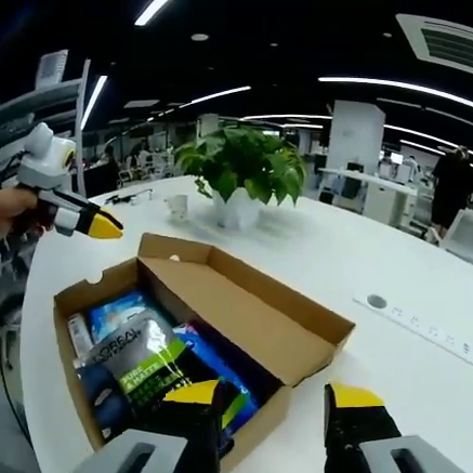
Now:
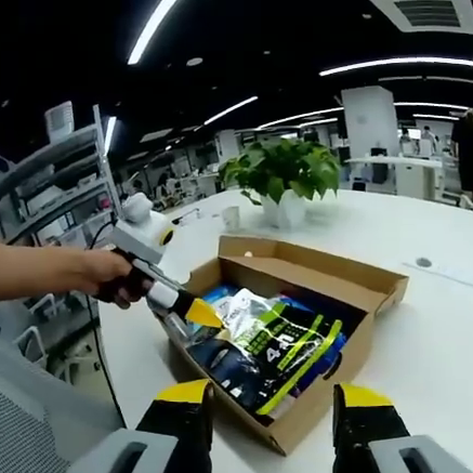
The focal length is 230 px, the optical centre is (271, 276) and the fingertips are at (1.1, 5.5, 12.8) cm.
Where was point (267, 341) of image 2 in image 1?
[154, 393]
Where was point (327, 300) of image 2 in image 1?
[238, 352]
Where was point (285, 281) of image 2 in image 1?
[193, 312]
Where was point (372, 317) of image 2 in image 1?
[291, 388]
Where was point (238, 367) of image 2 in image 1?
[119, 416]
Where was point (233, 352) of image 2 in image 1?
[116, 394]
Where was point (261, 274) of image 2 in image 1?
[172, 293]
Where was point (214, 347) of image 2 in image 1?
[100, 380]
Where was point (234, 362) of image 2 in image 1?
[116, 407]
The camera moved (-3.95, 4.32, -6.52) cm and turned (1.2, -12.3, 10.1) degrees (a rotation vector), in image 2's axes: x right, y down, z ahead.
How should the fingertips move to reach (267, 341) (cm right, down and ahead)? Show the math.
In image 1: (154, 393)
Lens distortion: too large to triangulate
Depth by eye ≈ 22.9 cm
Right of the camera ≈ -0.4 cm
Down from the camera ≈ 6.7 cm
Offset = (right, down, depth) - fingertips = (-0.4, 6.7, 22.9) - (1.1, 5.5, 12.8) = (-1.5, 1.2, 10.1) cm
Would closing now pinch that exact spot? no
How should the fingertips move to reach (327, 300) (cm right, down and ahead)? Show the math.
In image 1: (238, 352)
Lens distortion: small
Corrected for the turn = (238, 352) rotated by (-1.2, 12.3, -10.1) degrees = (302, 358)
Parallax in y = 358 - 300 = 58 px
Pixels from centre = 358 - 276 = 82 px
Depth = (focal length · move down - pixels from centre · move ahead) / parallax = (230 · 4.32 - 82 · (-6.52)) / 58 = (993.6 - (-534.64)) / 58 = 1528.24 / 58 = 26.3 cm
Right of the camera ≈ 6.6 cm
Down from the camera ≈ 2.8 cm
Offset = (right, down, depth) - fingertips = (6.6, 2.8, 26.3) - (1.1, 5.5, 12.8) = (5.5, -2.7, 13.5) cm
Would closing now pinch that exact spot? no
